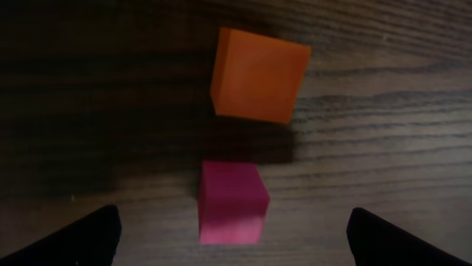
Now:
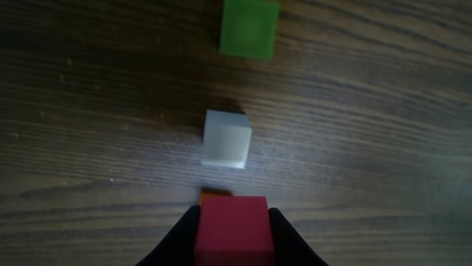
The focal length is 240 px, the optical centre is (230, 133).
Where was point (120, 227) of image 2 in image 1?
[65, 112]
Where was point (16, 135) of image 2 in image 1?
out of view
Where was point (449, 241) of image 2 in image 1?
out of view
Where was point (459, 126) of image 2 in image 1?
out of view
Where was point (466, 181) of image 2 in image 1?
out of view
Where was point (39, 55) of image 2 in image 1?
out of view
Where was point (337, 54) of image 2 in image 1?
out of view
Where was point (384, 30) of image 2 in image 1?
out of view
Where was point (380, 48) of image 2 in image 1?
out of view
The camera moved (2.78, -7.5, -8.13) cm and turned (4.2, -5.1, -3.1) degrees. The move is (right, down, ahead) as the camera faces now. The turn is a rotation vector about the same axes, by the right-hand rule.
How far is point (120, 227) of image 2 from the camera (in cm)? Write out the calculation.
In image 1: (65, 112)
Lens distortion: small
With the camera's turn undone = (65, 112) rotated by (-4.2, 5.1, 3.1) degrees = (96, 122)
Shift in y = 122 - 227 = -105 px
Pixels from centre = 122 - 133 = -11 px
Depth = (focal length · move down - pixels from centre · move ahead) / shift = (240 · (-7.5) - (-11) · (-8.13)) / (-105) = (-1800 - 89.43) / (-105) = -1889.43 / (-105) = 18.0 cm
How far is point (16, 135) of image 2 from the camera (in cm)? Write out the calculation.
In image 1: out of view, so can't triangulate
Estimated depth ≈ 15.1 cm
